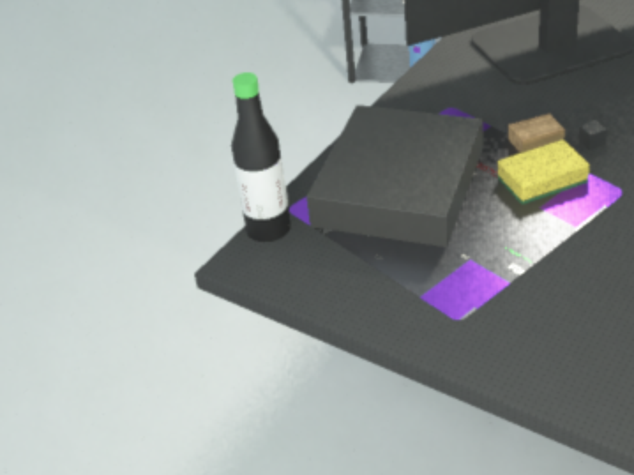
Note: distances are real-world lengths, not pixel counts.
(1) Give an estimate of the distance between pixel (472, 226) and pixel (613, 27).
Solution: 0.54 m.
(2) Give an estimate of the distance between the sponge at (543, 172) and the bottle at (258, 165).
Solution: 0.38 m.
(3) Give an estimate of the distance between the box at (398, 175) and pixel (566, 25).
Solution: 0.45 m.
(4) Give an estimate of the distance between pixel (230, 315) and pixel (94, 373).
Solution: 0.31 m.
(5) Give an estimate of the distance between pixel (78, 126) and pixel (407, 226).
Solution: 1.75 m.
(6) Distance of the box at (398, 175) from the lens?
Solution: 1.37 m.
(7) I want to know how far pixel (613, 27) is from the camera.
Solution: 1.68 m.
